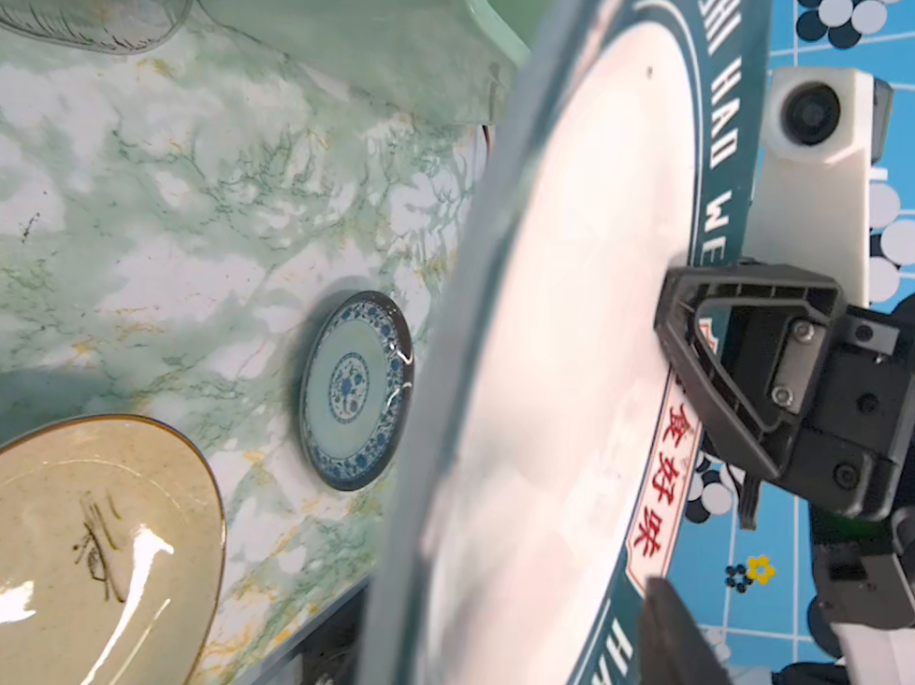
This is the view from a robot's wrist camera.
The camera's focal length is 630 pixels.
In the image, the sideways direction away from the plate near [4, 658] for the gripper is right.
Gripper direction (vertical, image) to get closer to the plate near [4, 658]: down.
